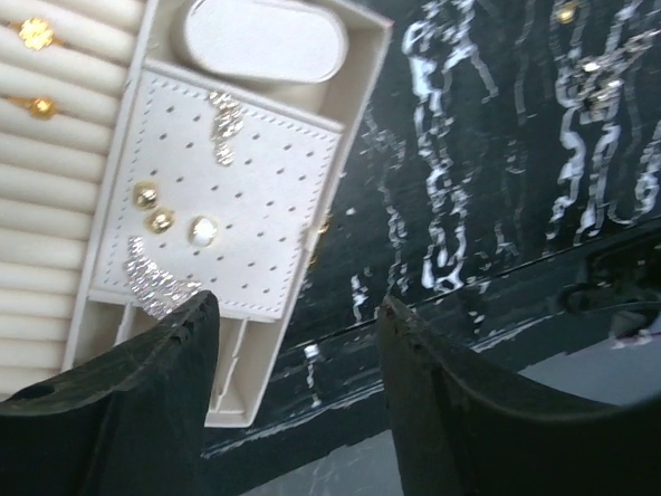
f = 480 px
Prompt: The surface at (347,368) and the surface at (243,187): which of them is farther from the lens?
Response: The surface at (347,368).

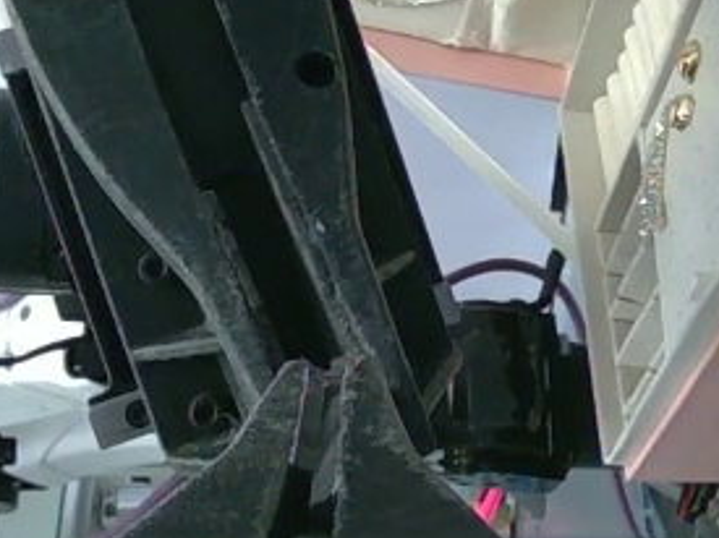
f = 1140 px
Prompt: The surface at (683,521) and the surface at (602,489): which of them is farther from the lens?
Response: The surface at (602,489).

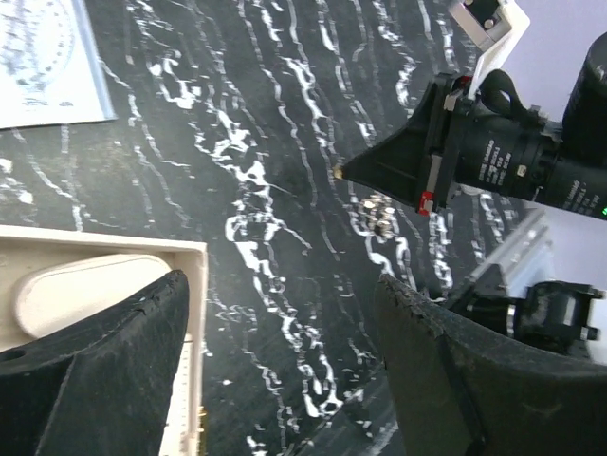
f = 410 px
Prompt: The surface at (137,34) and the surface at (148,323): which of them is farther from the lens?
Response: The surface at (137,34).

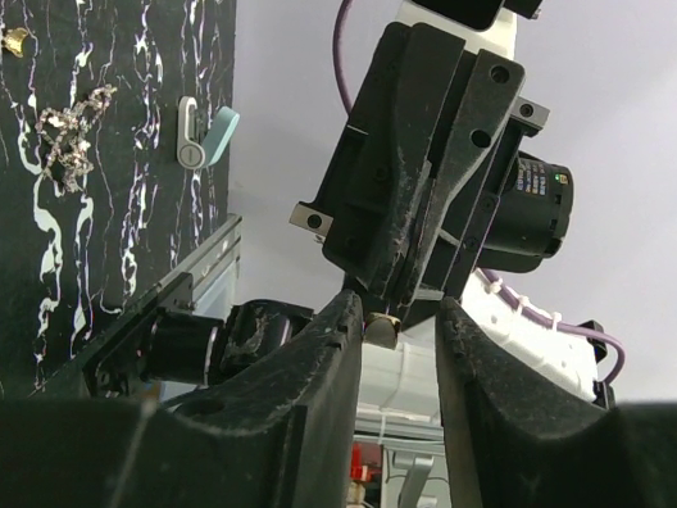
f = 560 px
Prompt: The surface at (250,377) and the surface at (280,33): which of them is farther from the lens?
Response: The surface at (280,33).

